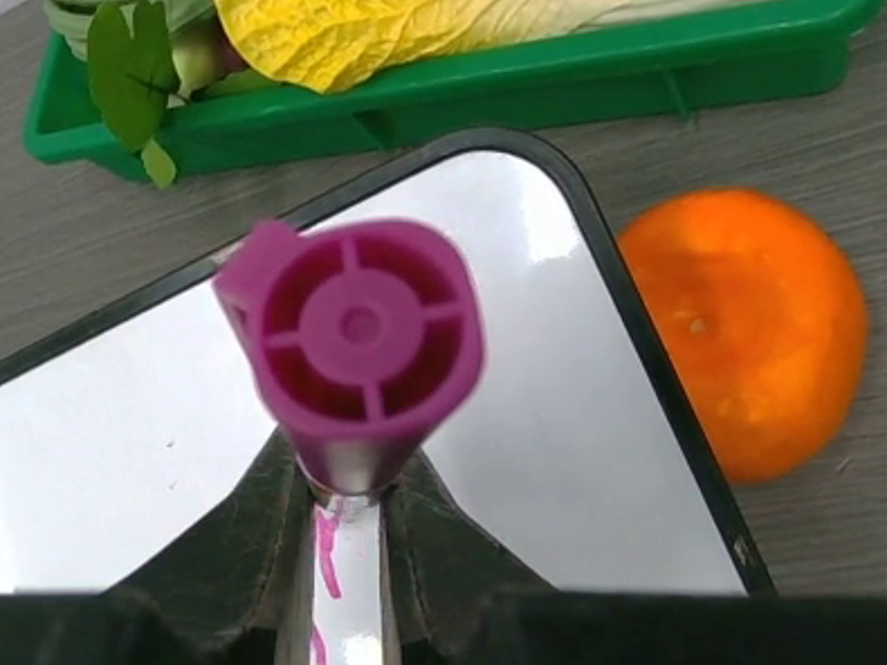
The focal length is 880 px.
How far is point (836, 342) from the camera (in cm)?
23.1
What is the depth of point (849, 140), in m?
0.289
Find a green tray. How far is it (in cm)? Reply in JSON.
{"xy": [789, 46], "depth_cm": 25.5}
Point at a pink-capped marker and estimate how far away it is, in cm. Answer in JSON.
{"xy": [358, 315], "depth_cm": 5.7}
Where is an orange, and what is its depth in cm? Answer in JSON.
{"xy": [753, 297], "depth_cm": 23.8}
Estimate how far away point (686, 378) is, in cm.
24.3
